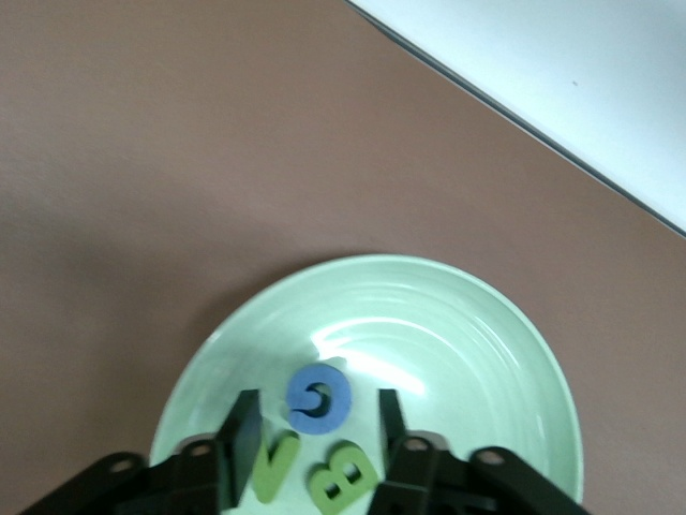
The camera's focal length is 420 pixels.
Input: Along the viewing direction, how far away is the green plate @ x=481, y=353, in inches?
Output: It's roughly 8.0 in from the lens.
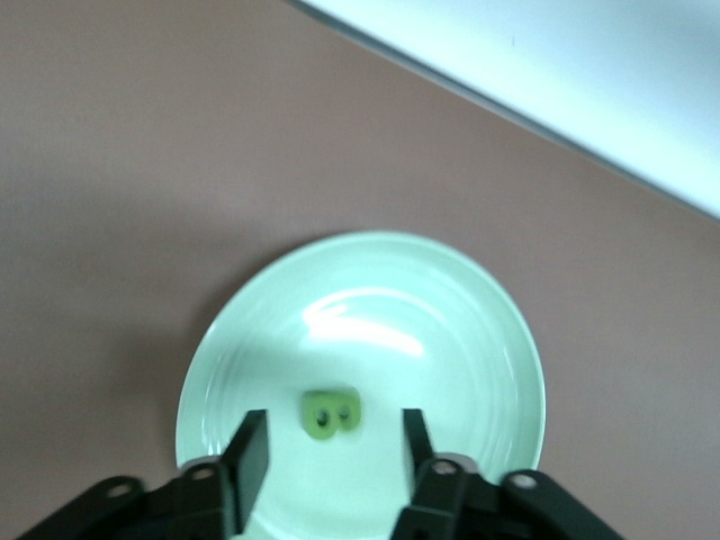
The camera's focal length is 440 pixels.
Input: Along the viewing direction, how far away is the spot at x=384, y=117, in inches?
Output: It's roughly 9.7 in from the lens.
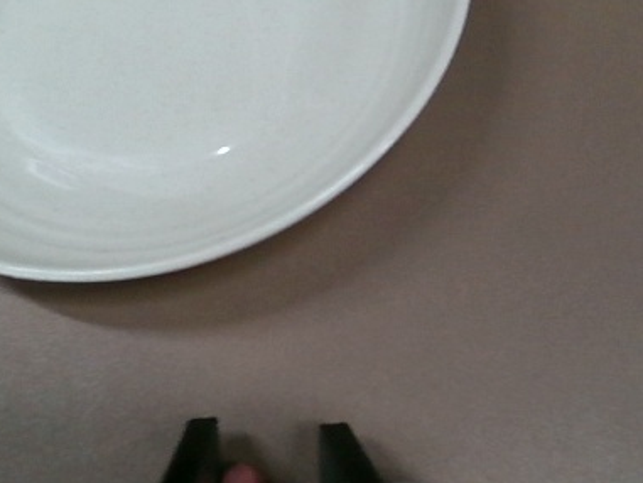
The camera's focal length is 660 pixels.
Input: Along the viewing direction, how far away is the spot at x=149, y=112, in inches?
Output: It's roughly 7.8 in from the lens.
